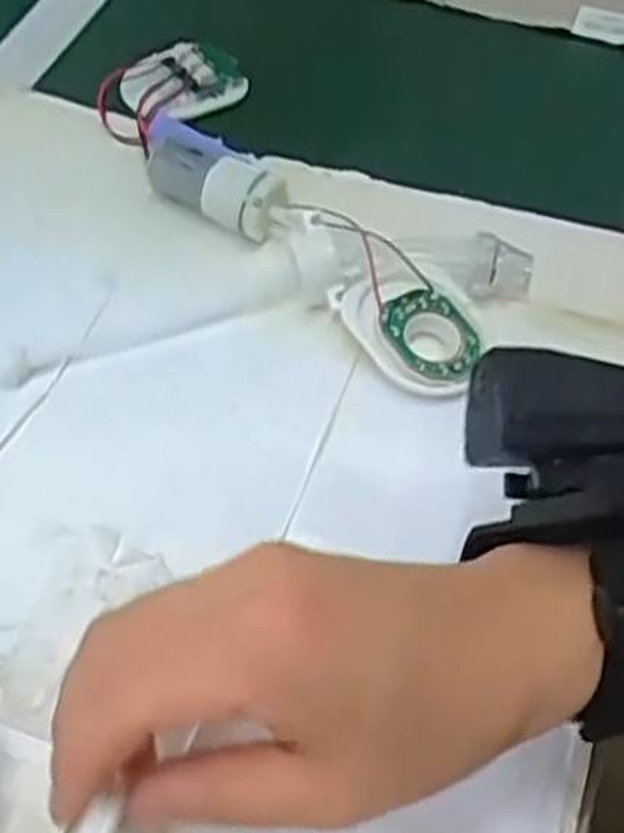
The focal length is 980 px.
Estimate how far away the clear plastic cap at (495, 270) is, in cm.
38.8
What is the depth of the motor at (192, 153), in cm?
43.9
